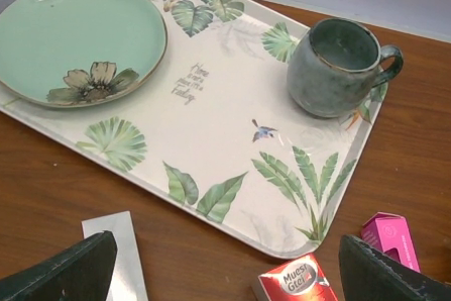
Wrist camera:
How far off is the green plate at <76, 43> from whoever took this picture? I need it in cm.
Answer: 45.9 centimeters from the camera.
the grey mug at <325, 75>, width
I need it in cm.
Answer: roughly 10.9 centimeters
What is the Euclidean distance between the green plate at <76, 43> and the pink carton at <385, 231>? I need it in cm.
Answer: About 40.3 centimeters apart.
